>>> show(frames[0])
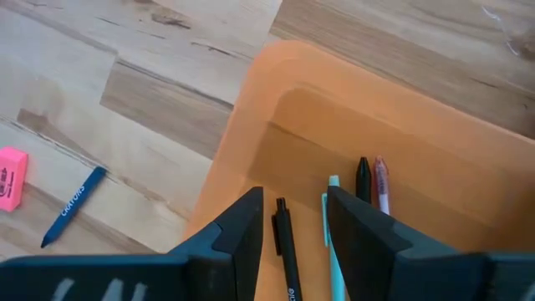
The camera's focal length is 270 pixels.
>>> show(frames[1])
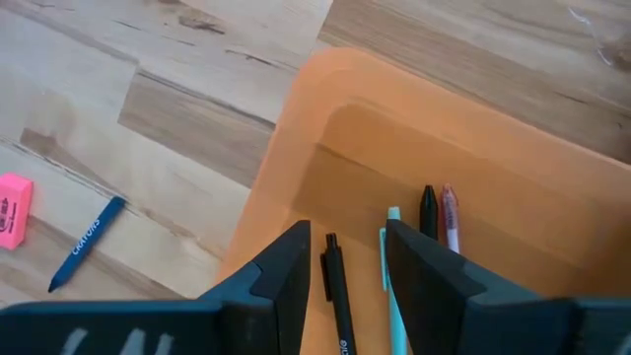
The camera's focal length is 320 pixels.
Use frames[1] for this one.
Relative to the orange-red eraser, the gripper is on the right.
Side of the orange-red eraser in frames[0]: left.
